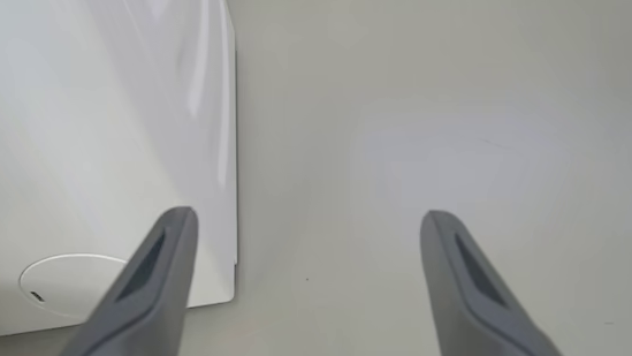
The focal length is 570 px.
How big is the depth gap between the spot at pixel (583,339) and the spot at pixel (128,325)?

Approximately 390 mm

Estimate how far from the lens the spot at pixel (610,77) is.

Approximately 639 mm

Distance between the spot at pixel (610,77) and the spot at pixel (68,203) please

Approximately 582 mm

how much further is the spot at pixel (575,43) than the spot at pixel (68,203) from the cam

Approximately 304 mm

